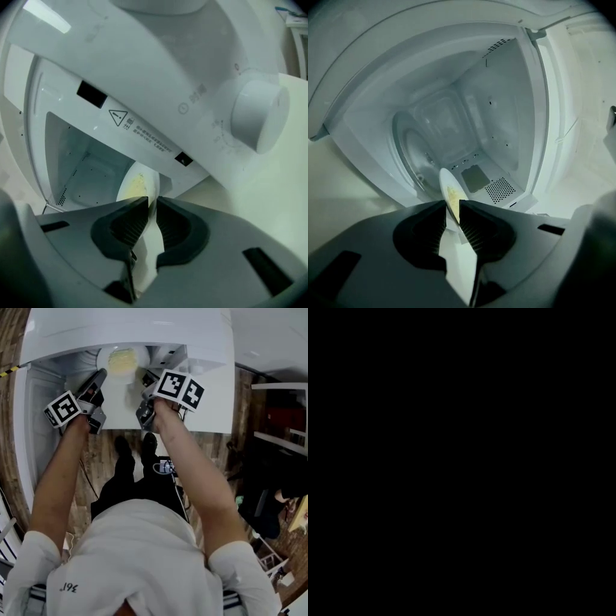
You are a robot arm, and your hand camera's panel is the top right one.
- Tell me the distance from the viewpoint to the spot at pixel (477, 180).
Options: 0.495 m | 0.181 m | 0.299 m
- 0.299 m
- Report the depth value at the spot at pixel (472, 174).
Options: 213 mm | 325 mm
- 325 mm
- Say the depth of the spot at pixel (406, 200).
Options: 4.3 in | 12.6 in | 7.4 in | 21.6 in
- 4.3 in
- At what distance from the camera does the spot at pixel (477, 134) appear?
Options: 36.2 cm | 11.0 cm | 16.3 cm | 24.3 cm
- 36.2 cm
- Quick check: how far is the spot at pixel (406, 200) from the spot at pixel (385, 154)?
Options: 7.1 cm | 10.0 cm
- 7.1 cm
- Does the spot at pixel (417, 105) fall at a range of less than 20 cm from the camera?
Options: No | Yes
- No
